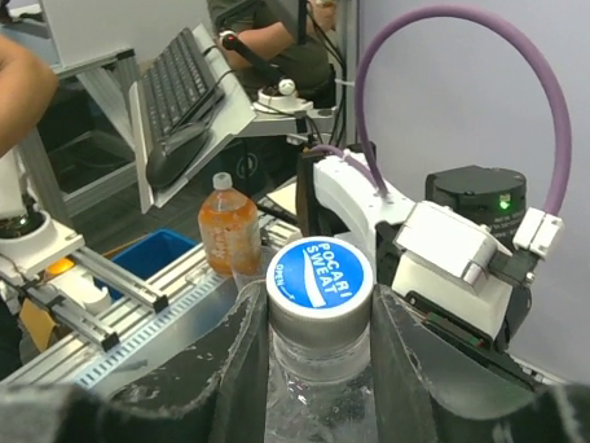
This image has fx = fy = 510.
Q1. Determine whether the cap @ (223, 181) is located at a distance greater than 160 cm from the camera. Yes or no?
A1. no

Q2. Determine whether the surface at (386, 214) is located at a distance greater than 60 cm from the camera. Yes or no?
A2. no

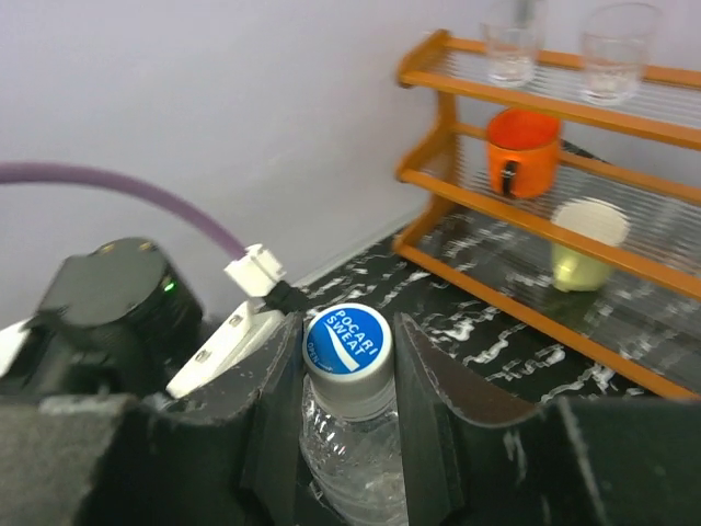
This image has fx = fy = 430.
Q3. Determine whether the cap @ (347, 343) is located at a distance greater than 9 cm from the camera. Yes or no?
A3. yes

Q4. Determine whether the surface at (381, 57) is located at a distance greater than 39 cm from the camera. Yes or no?
A4. yes

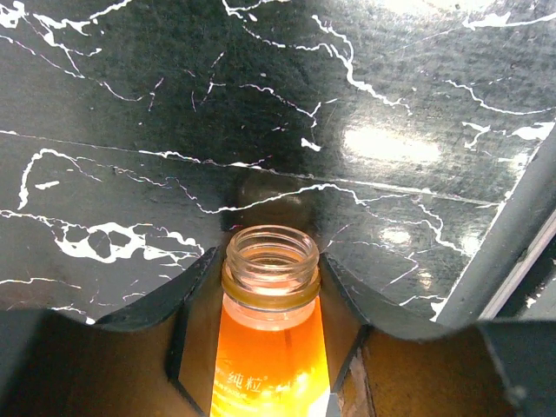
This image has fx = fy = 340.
Q5. Determine whether the short orange bottle @ (269, 347) is located at a distance greater than 30 cm from the camera. Yes or no?
A5. no

Q6. Determine whether the surface at (429, 133) is located at a distance greater than 21 cm from the camera. Yes or no?
A6. no

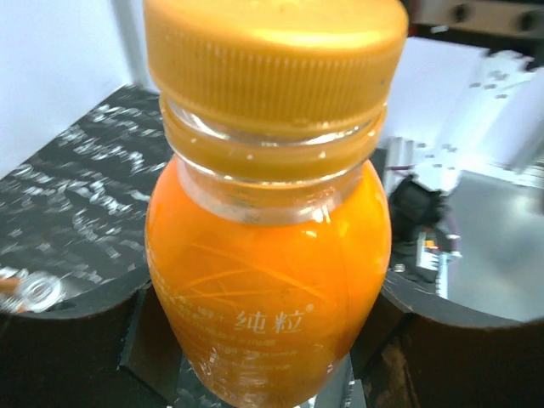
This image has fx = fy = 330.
Q7. Determine whether the surface at (304, 319) is located at a distance greater than 20 cm from the camera. Yes or no?
A7. no

Q8. Determine whether the bottle @ (269, 280) is located at a distance greater than 11 cm from the camera. Yes or no?
A8. no

